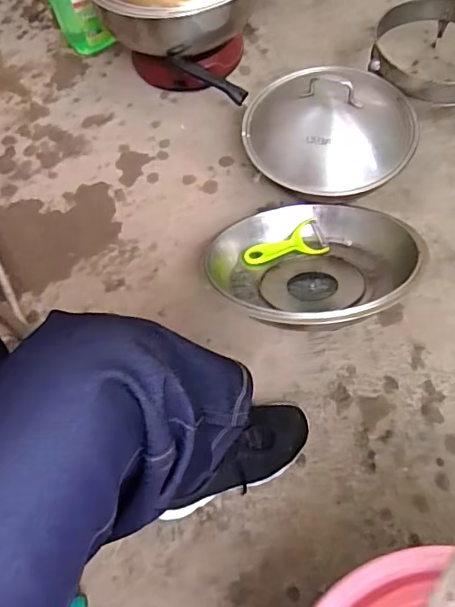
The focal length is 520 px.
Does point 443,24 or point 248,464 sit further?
point 443,24

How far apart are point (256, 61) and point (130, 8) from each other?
346mm

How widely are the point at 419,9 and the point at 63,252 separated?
2.796 feet

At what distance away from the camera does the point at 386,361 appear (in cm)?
80.3

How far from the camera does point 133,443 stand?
32.8 cm

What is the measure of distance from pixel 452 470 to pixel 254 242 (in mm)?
463

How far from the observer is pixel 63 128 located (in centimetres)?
110.2

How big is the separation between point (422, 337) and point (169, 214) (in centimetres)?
49.5

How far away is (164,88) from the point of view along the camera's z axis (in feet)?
3.662

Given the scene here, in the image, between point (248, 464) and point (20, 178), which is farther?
point (20, 178)

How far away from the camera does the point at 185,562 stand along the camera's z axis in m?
0.707

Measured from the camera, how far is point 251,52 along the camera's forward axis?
45.19 inches

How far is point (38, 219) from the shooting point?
1003 mm

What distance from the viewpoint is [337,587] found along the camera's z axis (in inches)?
21.92

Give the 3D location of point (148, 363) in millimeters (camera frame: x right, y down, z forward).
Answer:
(-48, 36, 326)

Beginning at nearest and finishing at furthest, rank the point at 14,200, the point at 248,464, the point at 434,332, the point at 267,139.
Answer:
the point at 248,464, the point at 434,332, the point at 267,139, the point at 14,200

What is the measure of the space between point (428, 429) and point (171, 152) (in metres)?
0.702

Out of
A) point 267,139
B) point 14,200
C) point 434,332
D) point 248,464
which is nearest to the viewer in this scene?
point 248,464

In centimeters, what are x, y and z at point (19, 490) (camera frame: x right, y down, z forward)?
(-10.9, 9.8, 28.5)

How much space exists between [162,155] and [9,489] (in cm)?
85.8

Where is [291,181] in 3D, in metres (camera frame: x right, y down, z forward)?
(0.109, -0.207, 0.867)

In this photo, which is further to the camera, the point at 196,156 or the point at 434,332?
the point at 196,156

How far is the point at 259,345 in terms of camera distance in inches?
32.64
